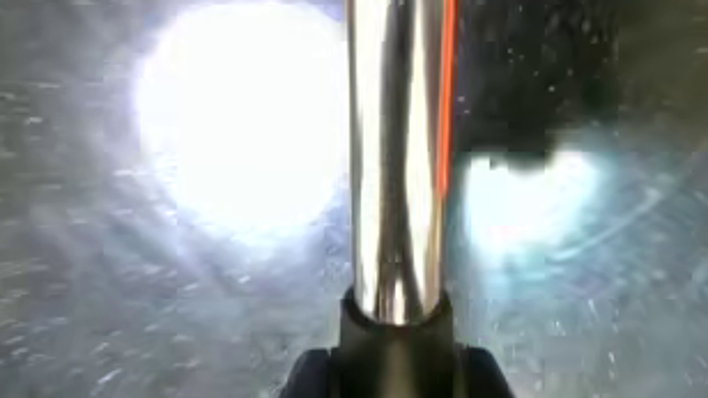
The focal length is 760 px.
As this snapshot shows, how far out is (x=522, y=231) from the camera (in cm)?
14.0

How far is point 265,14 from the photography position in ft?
0.433

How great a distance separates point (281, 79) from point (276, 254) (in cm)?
3.6

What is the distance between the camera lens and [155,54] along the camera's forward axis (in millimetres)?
139

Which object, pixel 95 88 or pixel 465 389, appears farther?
pixel 95 88

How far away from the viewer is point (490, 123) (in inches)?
5.21

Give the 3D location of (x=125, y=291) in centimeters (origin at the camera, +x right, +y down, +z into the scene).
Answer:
(-4.8, 1.9, 16.2)

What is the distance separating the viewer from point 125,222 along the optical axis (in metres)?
0.155

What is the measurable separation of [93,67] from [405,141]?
0.088m

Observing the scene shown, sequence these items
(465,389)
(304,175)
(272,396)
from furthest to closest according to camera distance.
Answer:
(272,396), (304,175), (465,389)

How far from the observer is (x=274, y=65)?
5.33 inches

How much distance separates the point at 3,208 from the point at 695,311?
139 millimetres

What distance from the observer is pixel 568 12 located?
122 mm

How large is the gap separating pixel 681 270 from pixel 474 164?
0.043m

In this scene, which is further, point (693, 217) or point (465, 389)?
point (693, 217)

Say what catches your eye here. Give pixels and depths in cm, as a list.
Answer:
- shiny metal tool shaft (403, 12): 6.9 cm

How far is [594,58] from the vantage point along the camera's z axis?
124mm

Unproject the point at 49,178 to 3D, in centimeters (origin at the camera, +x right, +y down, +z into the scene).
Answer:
(-6.1, -0.4, 15.4)
